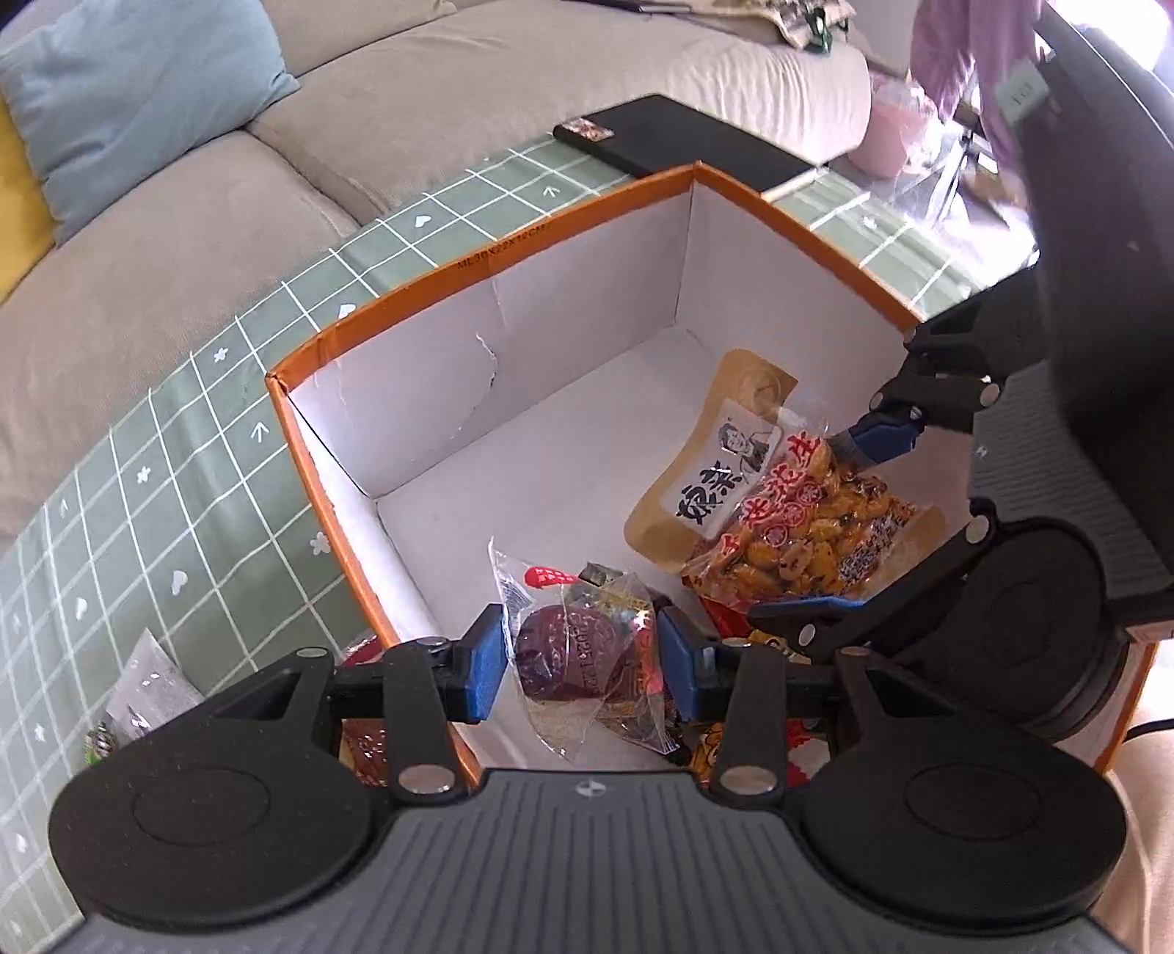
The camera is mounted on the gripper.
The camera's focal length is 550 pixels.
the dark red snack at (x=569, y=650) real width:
2.7 cm
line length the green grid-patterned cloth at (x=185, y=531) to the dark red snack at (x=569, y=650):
27.6 cm
